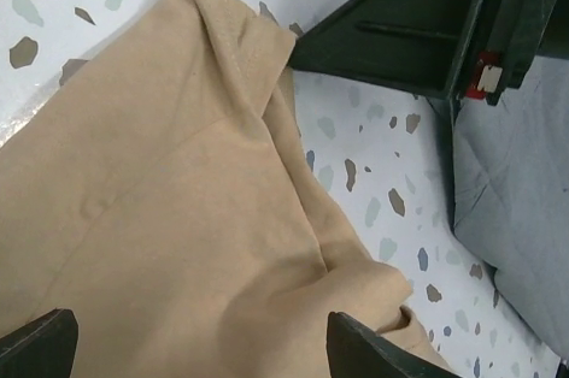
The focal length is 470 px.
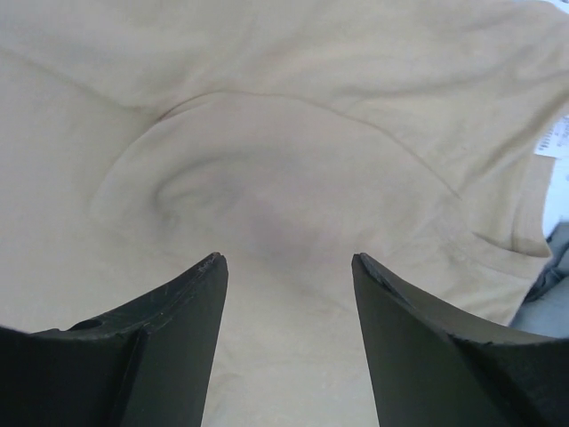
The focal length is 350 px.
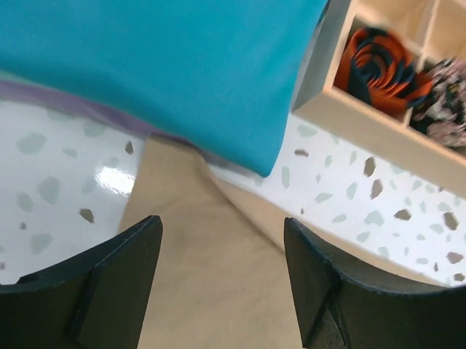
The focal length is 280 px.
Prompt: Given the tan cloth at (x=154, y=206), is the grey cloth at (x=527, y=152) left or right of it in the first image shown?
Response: right

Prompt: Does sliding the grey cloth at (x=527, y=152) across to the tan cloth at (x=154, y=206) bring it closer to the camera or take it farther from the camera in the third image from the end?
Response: closer

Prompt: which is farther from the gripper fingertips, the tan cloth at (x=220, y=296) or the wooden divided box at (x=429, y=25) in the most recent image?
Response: the wooden divided box

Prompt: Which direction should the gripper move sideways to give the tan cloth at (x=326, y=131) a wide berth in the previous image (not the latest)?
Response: left

